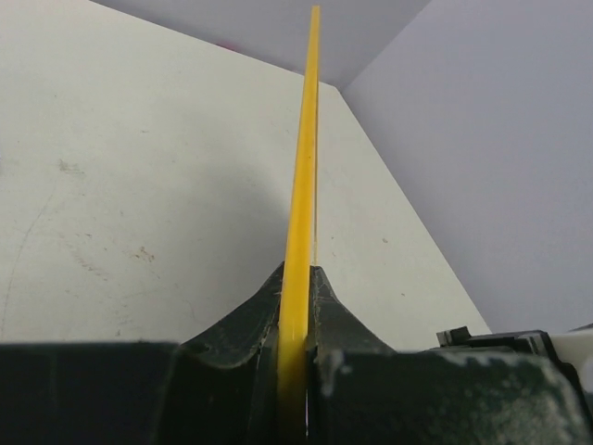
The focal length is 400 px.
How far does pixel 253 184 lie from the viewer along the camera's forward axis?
0.503m

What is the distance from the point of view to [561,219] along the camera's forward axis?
0.662m

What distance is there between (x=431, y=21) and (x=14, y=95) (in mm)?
736

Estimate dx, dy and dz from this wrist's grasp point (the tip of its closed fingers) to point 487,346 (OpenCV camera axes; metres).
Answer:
(0.089, 0.040, 0.035)

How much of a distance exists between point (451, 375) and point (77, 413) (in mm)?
29

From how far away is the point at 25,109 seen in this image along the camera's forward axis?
35.3 centimetres

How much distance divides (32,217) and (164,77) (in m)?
0.270

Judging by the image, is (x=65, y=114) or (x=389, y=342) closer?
(x=65, y=114)

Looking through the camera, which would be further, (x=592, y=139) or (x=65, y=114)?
(x=592, y=139)

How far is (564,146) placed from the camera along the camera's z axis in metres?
0.651

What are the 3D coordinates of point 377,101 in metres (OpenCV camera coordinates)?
(0.181, -0.268, 0.883)

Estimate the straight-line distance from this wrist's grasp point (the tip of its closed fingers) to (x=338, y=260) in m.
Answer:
0.388

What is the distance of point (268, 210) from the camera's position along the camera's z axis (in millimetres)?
492

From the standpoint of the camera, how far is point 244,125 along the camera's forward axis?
1.852 ft

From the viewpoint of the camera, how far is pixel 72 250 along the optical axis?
1.020 ft

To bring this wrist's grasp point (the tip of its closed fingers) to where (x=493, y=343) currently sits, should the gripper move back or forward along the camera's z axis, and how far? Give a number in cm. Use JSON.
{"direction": "forward", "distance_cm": 2.9}

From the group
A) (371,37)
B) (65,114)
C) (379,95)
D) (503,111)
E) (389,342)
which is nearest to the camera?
(65,114)

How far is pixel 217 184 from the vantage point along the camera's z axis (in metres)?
0.460

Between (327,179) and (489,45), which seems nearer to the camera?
(327,179)

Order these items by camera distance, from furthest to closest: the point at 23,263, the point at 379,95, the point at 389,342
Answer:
the point at 379,95 > the point at 389,342 > the point at 23,263

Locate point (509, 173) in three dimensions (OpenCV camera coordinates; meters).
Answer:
(0.389, -0.089, 0.712)

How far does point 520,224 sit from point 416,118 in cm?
29.6

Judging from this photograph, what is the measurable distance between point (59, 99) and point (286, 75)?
0.455 m

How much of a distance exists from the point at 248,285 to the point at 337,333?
0.330 m

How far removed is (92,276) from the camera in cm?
30.9

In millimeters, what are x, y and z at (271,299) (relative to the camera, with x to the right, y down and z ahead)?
(-7, 20, 106)

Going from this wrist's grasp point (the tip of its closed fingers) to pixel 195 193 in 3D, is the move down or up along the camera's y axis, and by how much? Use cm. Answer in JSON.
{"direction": "up", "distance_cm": 5.0}
